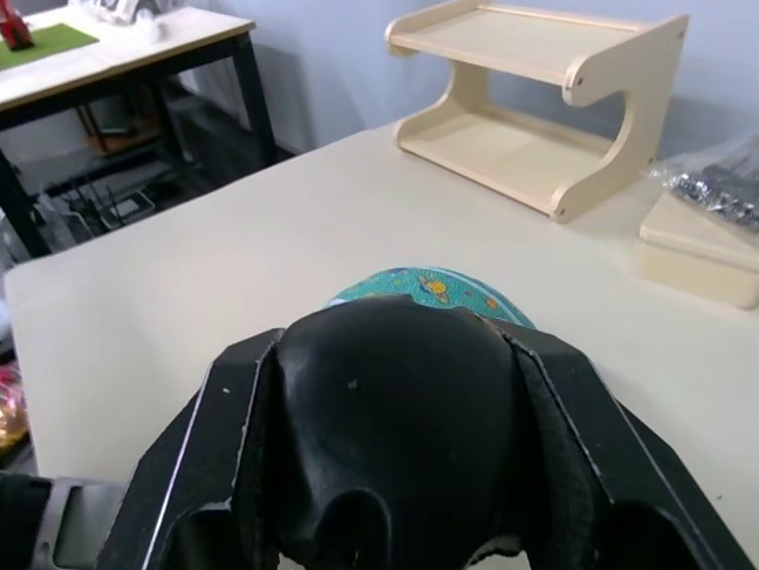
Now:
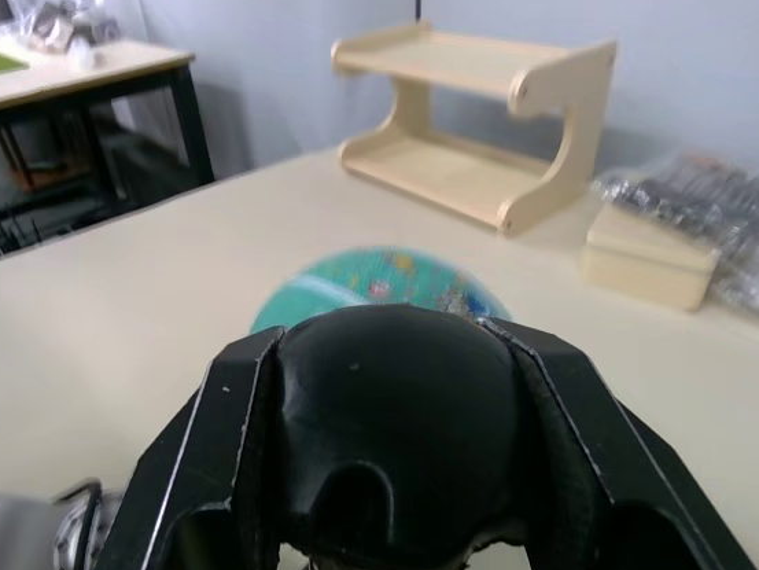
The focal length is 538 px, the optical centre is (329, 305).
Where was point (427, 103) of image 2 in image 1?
[485, 78]
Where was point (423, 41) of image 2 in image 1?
[482, 14]
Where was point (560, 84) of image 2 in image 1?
[621, 67]
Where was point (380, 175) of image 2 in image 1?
[435, 156]
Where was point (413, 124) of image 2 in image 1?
[471, 99]
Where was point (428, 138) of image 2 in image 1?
[487, 112]
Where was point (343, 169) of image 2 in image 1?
[398, 149]
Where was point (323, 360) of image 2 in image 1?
on the gripper
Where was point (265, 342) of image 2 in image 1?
on the gripper
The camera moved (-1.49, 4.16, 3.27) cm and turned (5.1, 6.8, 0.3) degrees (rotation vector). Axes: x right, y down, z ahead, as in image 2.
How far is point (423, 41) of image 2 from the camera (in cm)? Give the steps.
Match in image 1: (482, 14)
Lens distortion: small
Corrected for the turn = (482, 14) rotated by (-5.1, -6.8, -0.3) degrees = (409, 79)
Disparity in y = 79 - 41 = 38 px
Pixels from centre = 79 - 305 = -226 px
Depth = (focal length * move down - pixels from centre * move ahead) / disparity = (538 * 4.16 - (-226) * 3.27) / 38 = (2238.08 - (-739.02)) / 38 = 2977.1 / 38 = 78.3 cm
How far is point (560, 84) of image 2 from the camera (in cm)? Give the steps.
Match in image 1: (621, 67)
Lens distortion: small
Corrected for the turn = (621, 67) rotated by (-5.1, -6.8, -0.3) degrees = (534, 132)
Disparity in y = 132 - 84 = 48 px
Pixels from centre = 132 - 305 = -173 px
Depth = (focal length * move down - pixels from centre * move ahead) / disparity = (538 * 4.16 - (-173) * 3.27) / 48 = (2238.08 - (-565.71)) / 48 = 2803.79 / 48 = 58.4 cm
